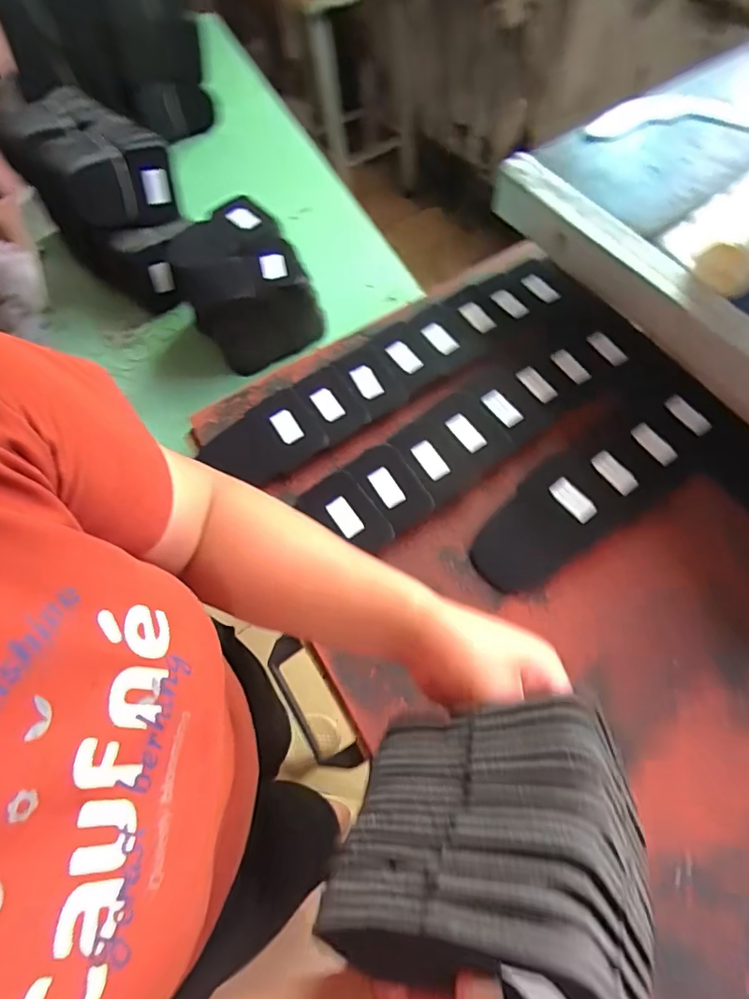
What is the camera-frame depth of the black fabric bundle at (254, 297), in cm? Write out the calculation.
Edge pixels: (217, 207), (297, 353)
Physical size parallel to the image plane: about 22.7 cm
Size in the image = sqrt((297 - 217)^2 + (353 - 207)^2) = 166 px
Focal length: about 540 px
Depth = focal length * physical size / size in the image = 540 * 22.7 / 166 = 73.8 cm
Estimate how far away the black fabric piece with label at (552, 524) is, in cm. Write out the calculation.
Edge pixels: (484, 581), (597, 475)
Physical size parallel to the image plane: about 15.3 cm
Size in the image = sqrt((597 - 484)^2 + (581 - 475)^2) = 155 px
Depth = focal length * physical size / size in the image = 540 * 15.3 / 155 = 53.3 cm
